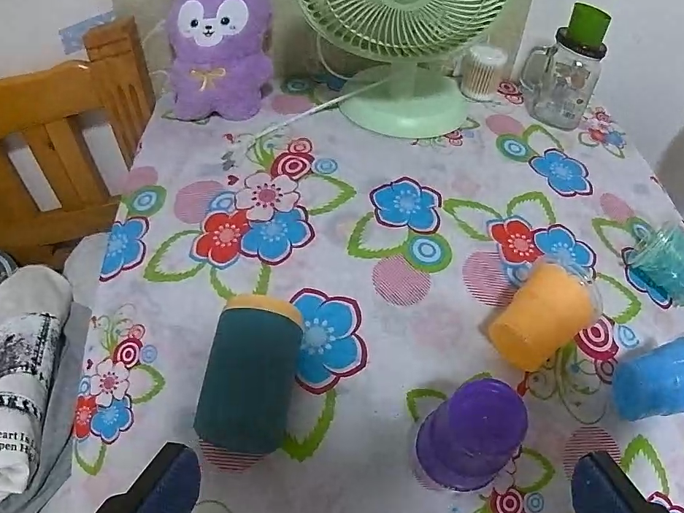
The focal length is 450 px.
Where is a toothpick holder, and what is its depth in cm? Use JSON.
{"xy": [483, 71], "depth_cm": 55.7}
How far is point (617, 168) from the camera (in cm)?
55.4
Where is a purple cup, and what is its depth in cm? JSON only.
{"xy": [472, 425], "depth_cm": 26.7}
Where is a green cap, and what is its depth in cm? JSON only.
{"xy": [589, 26], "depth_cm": 44.6}
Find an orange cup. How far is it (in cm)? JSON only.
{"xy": [539, 314], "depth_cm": 34.4}
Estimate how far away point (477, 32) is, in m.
0.394
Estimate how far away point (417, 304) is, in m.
0.406
